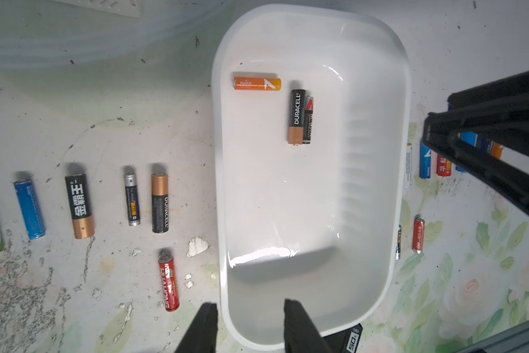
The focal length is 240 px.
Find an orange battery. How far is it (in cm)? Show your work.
Position in the image: (247, 83)
Opposite edges: (234, 83), (281, 84)
Size in the image = √((281 - 234)² + (84 - 83)²) = 47 px
Actual size ≈ 4.3 cm
Depth = focal length × actual size / size in the image = 240 × 4.3 / 47 = 22.0 cm
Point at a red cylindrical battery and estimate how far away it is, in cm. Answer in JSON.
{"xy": [167, 269], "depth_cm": 21.6}
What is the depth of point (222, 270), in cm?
17.2
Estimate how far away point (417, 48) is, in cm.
26.5
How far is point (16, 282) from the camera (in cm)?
19.6
